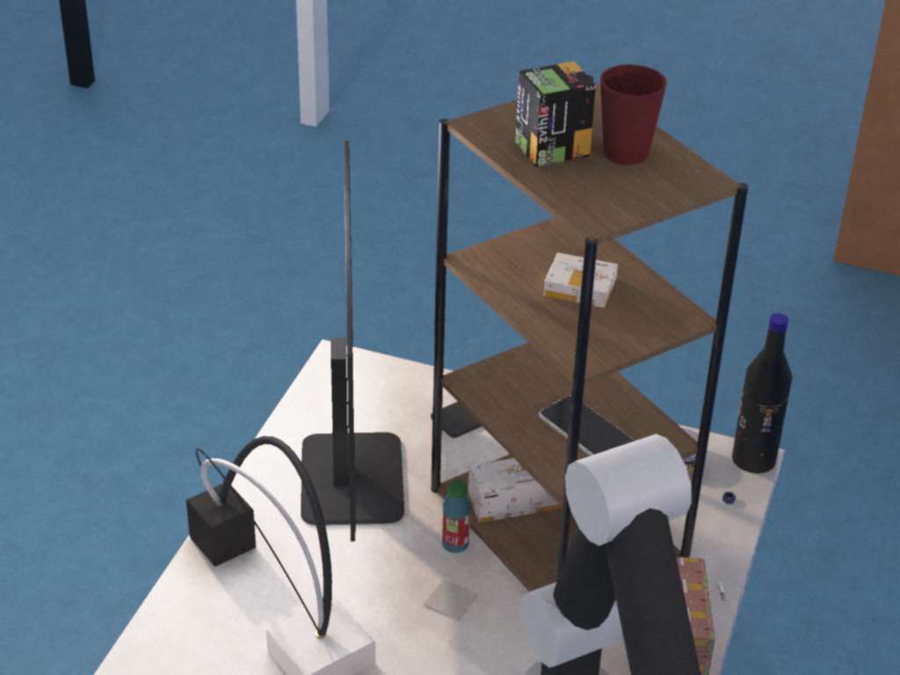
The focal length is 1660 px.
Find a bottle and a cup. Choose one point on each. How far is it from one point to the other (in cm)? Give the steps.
Bottle: pixel (764, 402), depth ≈ 272.4 cm
Cup: pixel (630, 111), depth ≈ 219.2 cm
Difference across the image ≈ 49.3 cm
Depth difference = 272.4 − 219.2 = 53.2 cm
Straight-line distance = √(difference across the image² + depth difference²) = √(49.3² + 53.2²) = 72.5 cm
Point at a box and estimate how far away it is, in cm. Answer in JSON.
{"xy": [569, 279], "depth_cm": 239.0}
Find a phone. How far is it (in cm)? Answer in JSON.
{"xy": [591, 427], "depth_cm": 251.8}
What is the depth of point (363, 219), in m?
5.08
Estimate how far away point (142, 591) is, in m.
3.83
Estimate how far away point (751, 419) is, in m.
2.76
